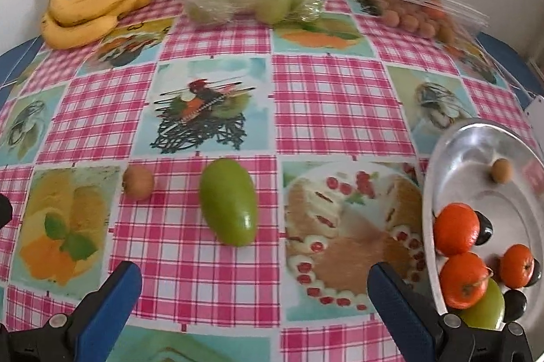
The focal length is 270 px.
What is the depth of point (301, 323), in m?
0.147
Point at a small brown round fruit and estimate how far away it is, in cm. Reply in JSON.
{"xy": [138, 182], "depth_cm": 17.0}
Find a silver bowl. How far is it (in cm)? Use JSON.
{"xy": [471, 145], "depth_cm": 18.0}
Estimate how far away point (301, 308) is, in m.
0.152
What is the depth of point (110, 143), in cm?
21.2
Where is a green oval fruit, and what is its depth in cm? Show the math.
Pixel: (228, 201)
Opposite edges: (228, 158), (228, 245)
Apparent span = 245 - 158 = 87 px
Real span ≈ 5.2 cm
Depth = focal length * real span / apparent span = 270 * 5.2 / 87 = 16.1 cm
